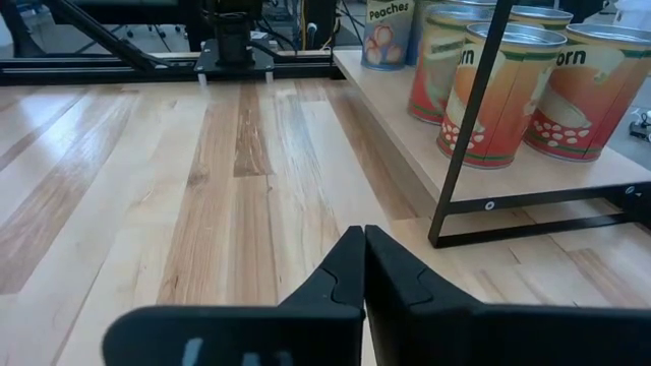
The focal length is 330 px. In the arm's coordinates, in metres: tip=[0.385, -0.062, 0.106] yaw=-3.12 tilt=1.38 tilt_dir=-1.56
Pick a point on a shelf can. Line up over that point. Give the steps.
Shelf can: pixel (388, 29)
Where the gripper would land: below the picture
Error right in the picture ≈ 0.069 m
Error up in the picture ≈ 0.407 m
Picture right, in the arm's axes = (cos(yaw), sin(yaw)) = (cos(-3.12), sin(-3.12)) = (-1.000, -0.022)
Picture up, in the arm's axes = (-sin(yaw), cos(yaw)) = (0.022, -1.000)
Move = error right × picture right + error up × picture up = 0.069 × (-1.000, -0.022) + 0.407 × (0.022, -1.000) = (-0.060, -0.409) m
Target = tip + move = (0.385, -0.062) + (-0.060, -0.409) = (0.325, -0.471) m
Distance to move = √((-0.060)² + (-0.409)²) = 0.413 m
Lined up already (within 0.02 m)? 0.413 ≥ 0.02, so no
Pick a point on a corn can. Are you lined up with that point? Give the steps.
Corn can: pixel (602, 69)
Where the gripper would land: below the picture
Error right in the picture ≈ 0.196 m
Error up in the picture ≈ 0.174 m
Picture right, in the arm's axes = (cos(yaw), sin(yaw)) = (cos(-3.12), sin(-3.12)) = (-1.000, -0.022)
Picture up, in the arm's axes = (-sin(yaw), cos(yaw)) = (0.022, -1.000)
Move = error right × picture right + error up × picture up = 0.196 × (-1.000, -0.022) + 0.174 × (0.022, -1.000) = (-0.192, -0.178) m
Target = tip + move = (0.385, -0.062) + (-0.192, -0.178) = (0.193, -0.240) m
Distance to move = √((-0.192)² + (-0.178)²) = 0.262 m
Lined up (within 0.02 m)? 0.262 ≥ 0.02, so no
